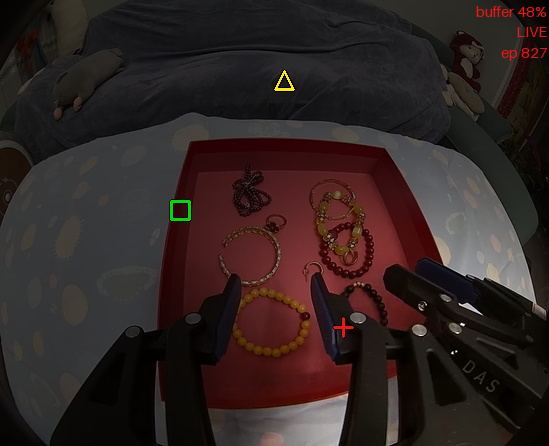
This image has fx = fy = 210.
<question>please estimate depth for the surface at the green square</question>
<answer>17.8 cm</answer>
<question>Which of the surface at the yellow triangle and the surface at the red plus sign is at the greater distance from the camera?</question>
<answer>the surface at the yellow triangle</answer>
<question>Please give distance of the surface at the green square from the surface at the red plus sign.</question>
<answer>16.3 cm</answer>
